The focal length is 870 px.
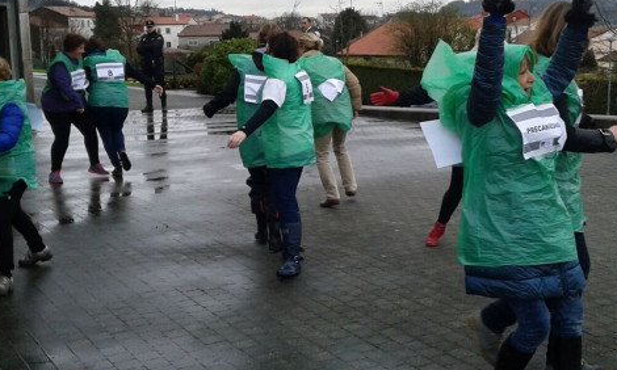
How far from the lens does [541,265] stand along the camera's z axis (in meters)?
3.92

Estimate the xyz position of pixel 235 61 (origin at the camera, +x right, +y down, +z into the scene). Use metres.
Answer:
(-0.61, -1.04, 7.31)

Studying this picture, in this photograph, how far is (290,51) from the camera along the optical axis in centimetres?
685

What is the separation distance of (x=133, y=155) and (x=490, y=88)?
10709 millimetres

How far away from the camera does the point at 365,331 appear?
5.58m

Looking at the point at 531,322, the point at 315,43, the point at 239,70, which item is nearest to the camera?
the point at 531,322

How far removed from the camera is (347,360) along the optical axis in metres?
5.08

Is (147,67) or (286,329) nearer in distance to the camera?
(286,329)

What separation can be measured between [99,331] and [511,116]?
10.1 ft

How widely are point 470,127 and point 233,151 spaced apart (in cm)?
998

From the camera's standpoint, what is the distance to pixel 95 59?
10.9 m

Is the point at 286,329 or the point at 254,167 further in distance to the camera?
the point at 254,167

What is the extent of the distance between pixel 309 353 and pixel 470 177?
1675mm

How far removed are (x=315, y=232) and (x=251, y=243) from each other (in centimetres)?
71

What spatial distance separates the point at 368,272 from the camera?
22.8ft

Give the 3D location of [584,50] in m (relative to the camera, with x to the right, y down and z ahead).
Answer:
(1.36, -0.66, 4.25)

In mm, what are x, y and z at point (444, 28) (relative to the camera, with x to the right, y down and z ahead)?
(8370, -9665, 53364)

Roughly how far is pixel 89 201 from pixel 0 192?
367cm

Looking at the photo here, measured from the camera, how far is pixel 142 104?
80.3 ft

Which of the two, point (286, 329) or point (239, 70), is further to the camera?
point (239, 70)

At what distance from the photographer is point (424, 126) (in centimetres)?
434

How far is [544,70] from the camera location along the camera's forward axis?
4.49 m

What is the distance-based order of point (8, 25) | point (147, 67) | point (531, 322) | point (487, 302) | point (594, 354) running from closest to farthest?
point (531, 322) < point (594, 354) < point (487, 302) < point (8, 25) < point (147, 67)
